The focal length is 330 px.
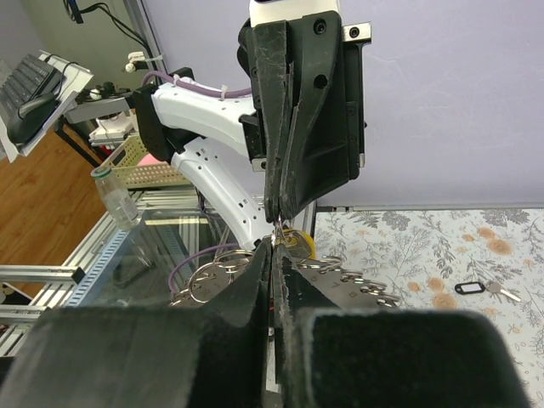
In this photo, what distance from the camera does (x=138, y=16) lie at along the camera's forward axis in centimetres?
62.7

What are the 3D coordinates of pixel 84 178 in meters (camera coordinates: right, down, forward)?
(-1.263, -0.192, 2.190)

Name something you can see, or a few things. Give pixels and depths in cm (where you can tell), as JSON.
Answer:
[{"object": "black-tagged key", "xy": [478, 289], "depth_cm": 56.4}, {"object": "keyring", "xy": [361, 287]}]

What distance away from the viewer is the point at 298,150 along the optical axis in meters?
0.169

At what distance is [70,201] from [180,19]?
1802mm

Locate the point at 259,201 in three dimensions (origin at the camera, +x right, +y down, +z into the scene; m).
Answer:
(-0.040, -0.018, 0.876)

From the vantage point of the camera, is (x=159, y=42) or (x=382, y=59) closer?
(x=382, y=59)

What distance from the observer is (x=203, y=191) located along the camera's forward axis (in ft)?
1.718

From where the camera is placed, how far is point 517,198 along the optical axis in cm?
75.2

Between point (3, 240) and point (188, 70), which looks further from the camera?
point (3, 240)

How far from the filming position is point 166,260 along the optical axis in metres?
0.772

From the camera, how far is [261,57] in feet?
0.645

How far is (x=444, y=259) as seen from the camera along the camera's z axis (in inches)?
24.62

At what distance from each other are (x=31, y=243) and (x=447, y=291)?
6.472 ft

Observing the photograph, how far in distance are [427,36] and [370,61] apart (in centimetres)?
10.4

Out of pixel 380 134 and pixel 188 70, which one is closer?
pixel 188 70

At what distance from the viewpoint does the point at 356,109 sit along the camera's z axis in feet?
0.678

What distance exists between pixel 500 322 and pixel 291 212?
1.730 ft
